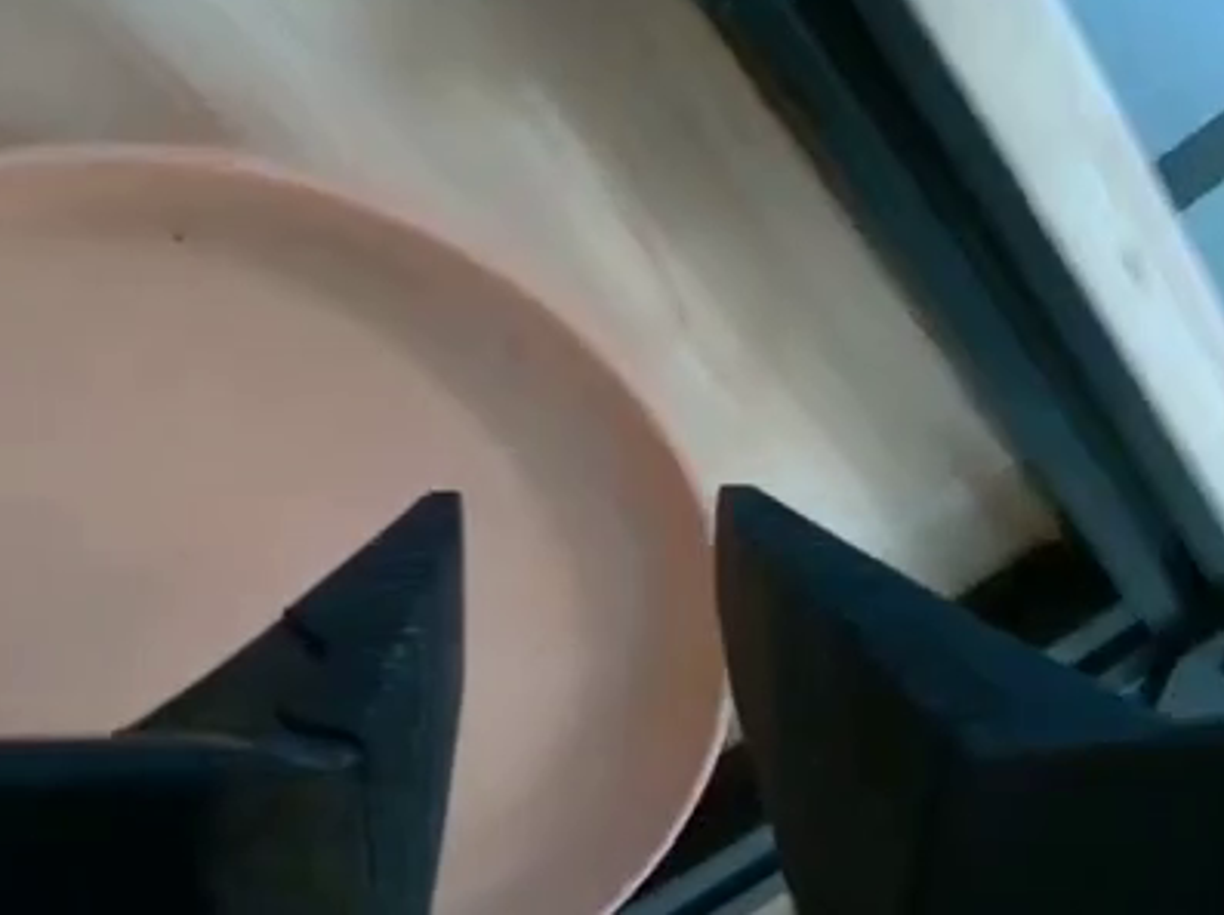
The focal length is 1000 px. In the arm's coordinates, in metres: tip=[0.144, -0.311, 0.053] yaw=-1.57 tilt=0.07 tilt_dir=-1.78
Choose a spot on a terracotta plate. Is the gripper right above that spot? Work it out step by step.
Terracotta plate: pixel (53, 402)
Spot straight below the gripper: (542, 345)
Error right in the picture ≈ -0.080 m
Error up in the picture ≈ -0.008 m
Picture right, in the arm's axes = (cos(yaw), sin(yaw)) = (cos(-1.57), sin(-1.57)) = (0.001, -1.000)
Picture up, in the arm's axes = (-sin(yaw), cos(yaw)) = (1.000, 0.001)
Move = error right · picture right + error up · picture up = -0.080 · (0.001, -1.000) + (-0.008) · (1.000, 0.001) = (-0.008, 0.080) m
New position = tip + move = (0.144, -0.311) + (-0.008, 0.080) = (0.136, -0.231) m
Distance to move = √((-0.008)² + 0.080²) = 0.080 m
Lined up (within 0.02 m)? 0.080 ≥ 0.02, so no
